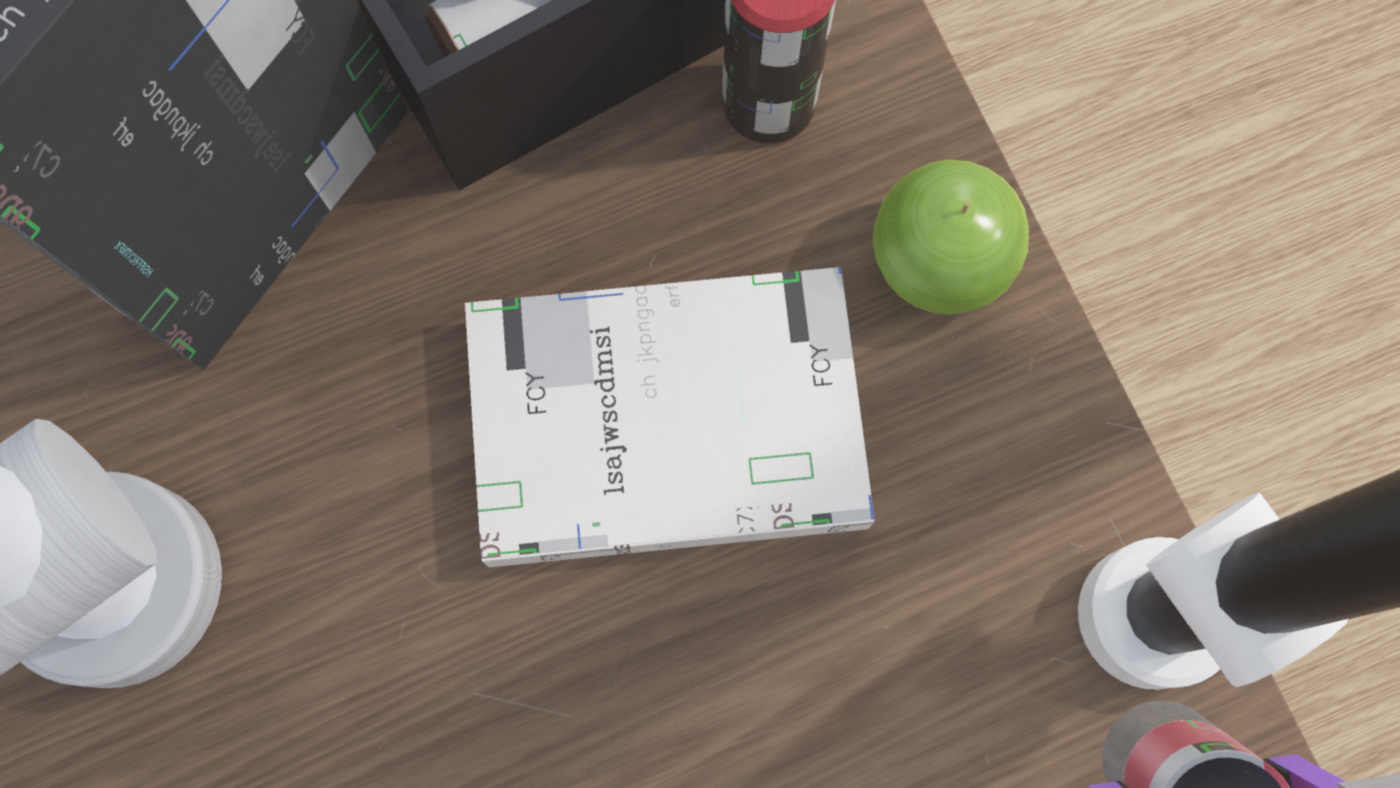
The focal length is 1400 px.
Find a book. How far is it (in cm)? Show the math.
Pixel: (665, 417)
Edges: (474, 435), (857, 398)
Span in pixels = √((857 - 474)² + (435 - 398)²) = 385 px
Actual span ≈ 19.8 cm
Depth = focal length × actual span / span in pixels = 1400 × 19.8 / 385 = 72.0 cm
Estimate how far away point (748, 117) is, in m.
0.756
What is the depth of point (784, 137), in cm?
77.5
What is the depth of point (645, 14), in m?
0.715
